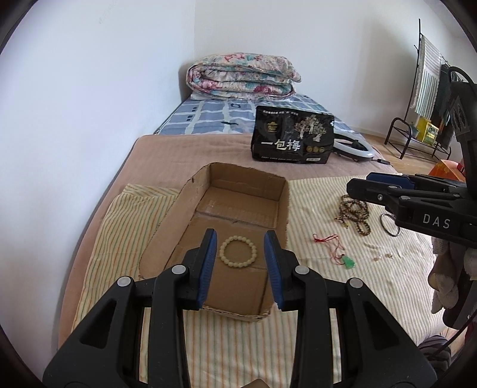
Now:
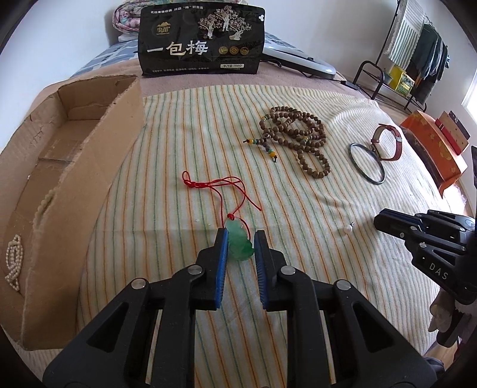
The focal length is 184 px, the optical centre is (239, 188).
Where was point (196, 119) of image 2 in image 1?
[308, 203]
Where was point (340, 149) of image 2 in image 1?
[376, 218]
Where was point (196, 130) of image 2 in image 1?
[309, 210]
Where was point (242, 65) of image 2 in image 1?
[319, 158]
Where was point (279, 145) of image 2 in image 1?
[348, 219]
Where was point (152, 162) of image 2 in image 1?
[294, 227]
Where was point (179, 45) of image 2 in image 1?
[282, 142]
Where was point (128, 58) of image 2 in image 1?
[221, 129]
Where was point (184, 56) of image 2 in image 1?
[285, 151]
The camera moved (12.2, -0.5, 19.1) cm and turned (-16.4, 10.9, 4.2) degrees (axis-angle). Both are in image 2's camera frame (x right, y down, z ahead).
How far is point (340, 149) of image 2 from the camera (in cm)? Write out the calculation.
Same point in image 1: (376, 218)
Lens distortion: too large to triangulate
Depth by eye ≈ 21.0 cm
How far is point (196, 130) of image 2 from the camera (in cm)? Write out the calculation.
Same point in image 1: (309, 210)
Lens distortion: too large to triangulate
Depth by eye ≈ 19.0 cm
